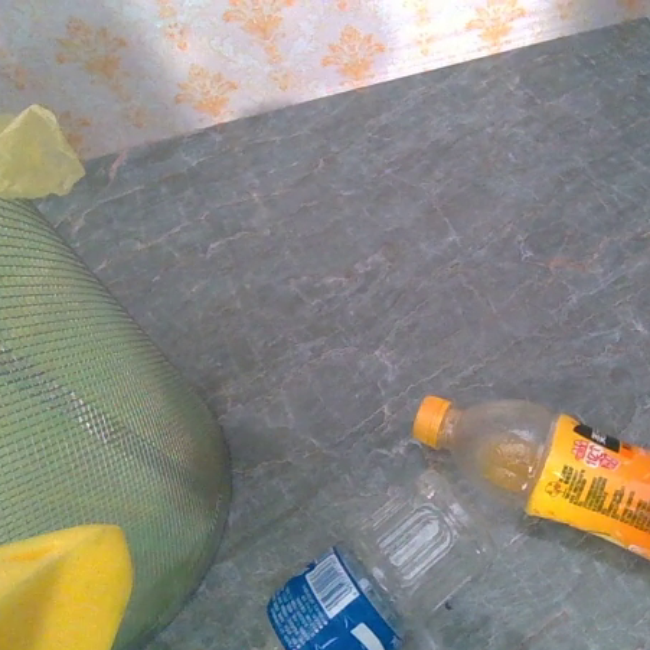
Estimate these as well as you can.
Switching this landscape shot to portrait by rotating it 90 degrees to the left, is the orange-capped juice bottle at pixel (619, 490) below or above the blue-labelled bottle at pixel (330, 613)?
Above

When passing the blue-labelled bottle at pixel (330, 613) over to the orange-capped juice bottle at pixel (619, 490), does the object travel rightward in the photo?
Yes

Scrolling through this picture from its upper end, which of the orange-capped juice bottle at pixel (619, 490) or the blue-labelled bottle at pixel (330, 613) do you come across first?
The orange-capped juice bottle

